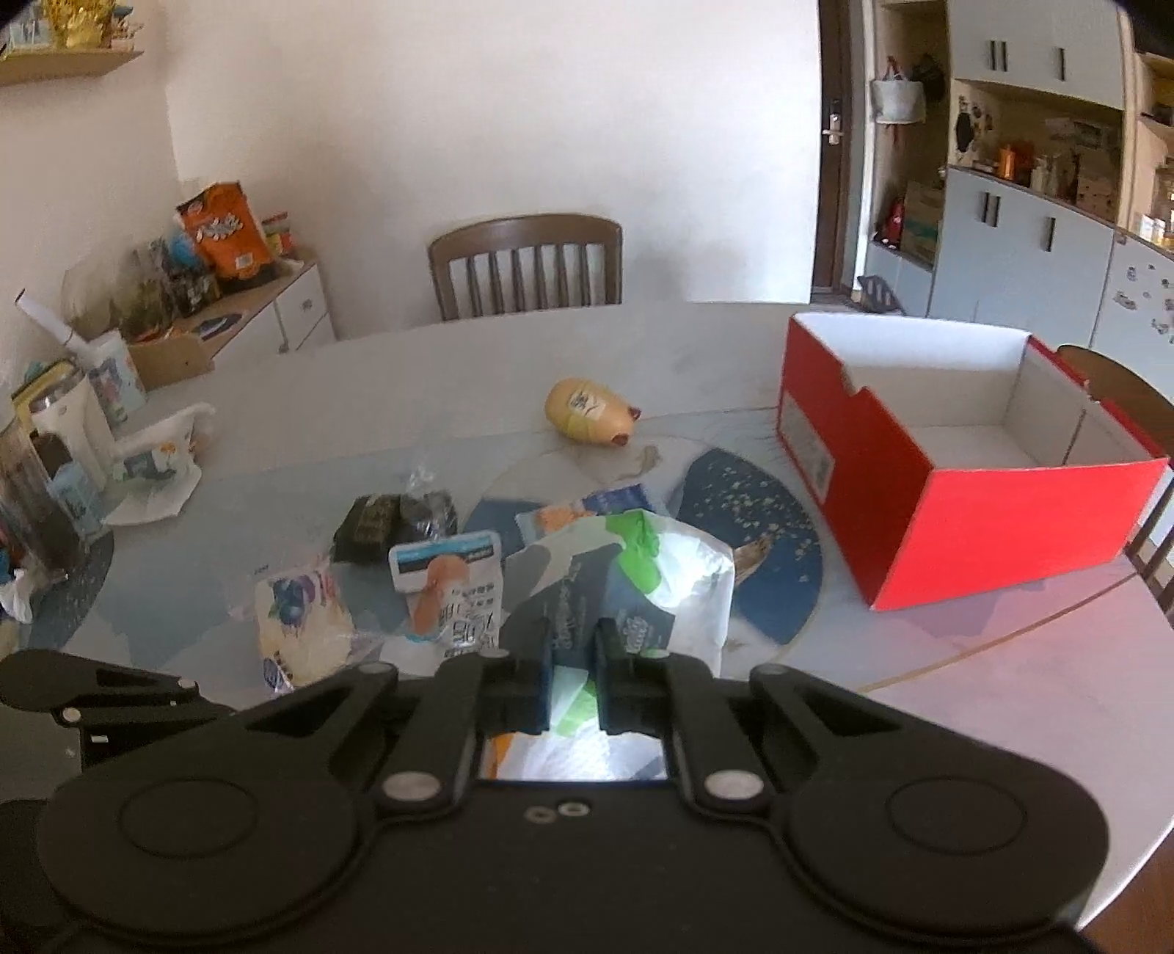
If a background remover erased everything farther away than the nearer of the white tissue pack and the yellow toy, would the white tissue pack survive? Yes
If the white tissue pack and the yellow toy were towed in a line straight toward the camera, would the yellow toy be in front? No
